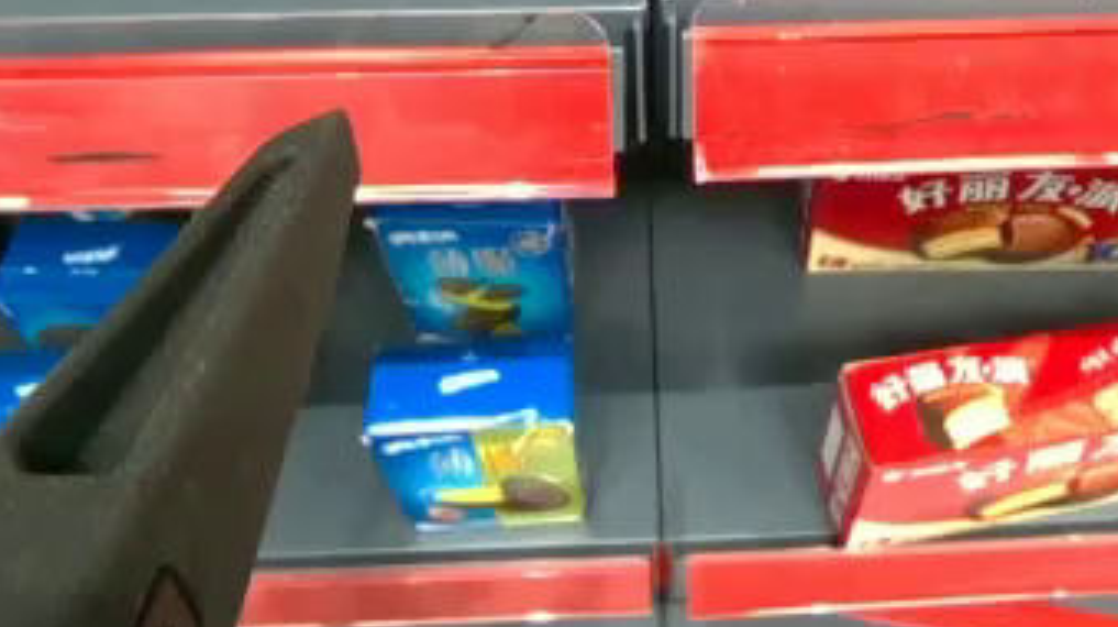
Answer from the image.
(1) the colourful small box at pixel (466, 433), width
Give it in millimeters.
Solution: 95 mm wide.
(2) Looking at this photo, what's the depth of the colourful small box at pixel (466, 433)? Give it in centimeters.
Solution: Roughly 50.0 cm from the viewpoint.
